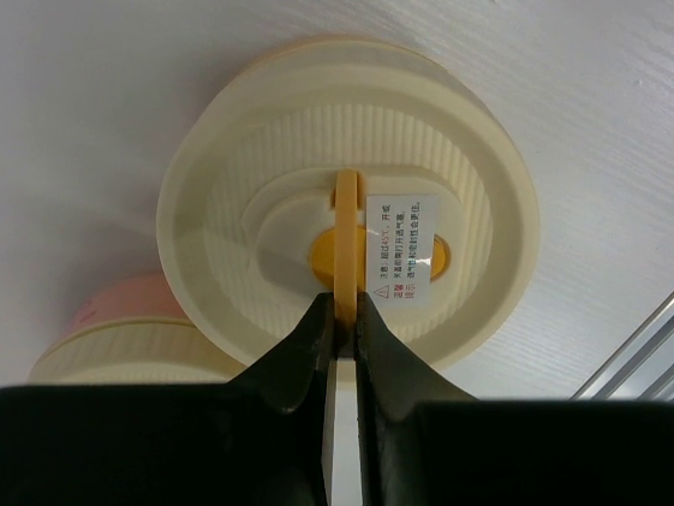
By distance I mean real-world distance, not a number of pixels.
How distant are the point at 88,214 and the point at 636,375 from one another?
1.032 ft

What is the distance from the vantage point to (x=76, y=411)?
3.4 cm

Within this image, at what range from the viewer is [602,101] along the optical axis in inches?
7.68

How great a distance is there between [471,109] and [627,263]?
175 mm

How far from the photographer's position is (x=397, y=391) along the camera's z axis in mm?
74

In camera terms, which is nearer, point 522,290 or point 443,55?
point 522,290

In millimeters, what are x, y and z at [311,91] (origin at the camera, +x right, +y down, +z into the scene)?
(-6, -40, 115)

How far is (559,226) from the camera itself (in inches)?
8.86

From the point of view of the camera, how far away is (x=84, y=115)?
6.97 inches

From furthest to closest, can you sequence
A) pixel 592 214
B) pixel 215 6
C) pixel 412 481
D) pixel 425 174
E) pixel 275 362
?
1. pixel 592 214
2. pixel 215 6
3. pixel 425 174
4. pixel 275 362
5. pixel 412 481

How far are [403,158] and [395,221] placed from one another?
0.71 inches

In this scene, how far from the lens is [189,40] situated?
16.7 centimetres

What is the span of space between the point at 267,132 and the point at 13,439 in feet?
0.33

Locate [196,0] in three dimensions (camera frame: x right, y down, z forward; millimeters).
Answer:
(-49, -88, 161)

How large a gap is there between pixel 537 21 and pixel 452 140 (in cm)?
9.1

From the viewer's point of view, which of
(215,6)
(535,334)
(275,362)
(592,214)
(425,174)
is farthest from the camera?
(535,334)

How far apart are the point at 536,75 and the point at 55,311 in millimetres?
237

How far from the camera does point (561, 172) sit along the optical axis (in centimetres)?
21.0

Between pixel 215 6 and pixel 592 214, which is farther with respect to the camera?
pixel 592 214

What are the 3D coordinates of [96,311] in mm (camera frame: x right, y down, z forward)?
(-95, 23, 186)

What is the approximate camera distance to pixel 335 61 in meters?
0.11

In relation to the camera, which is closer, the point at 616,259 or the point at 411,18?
the point at 411,18

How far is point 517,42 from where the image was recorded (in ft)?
0.59
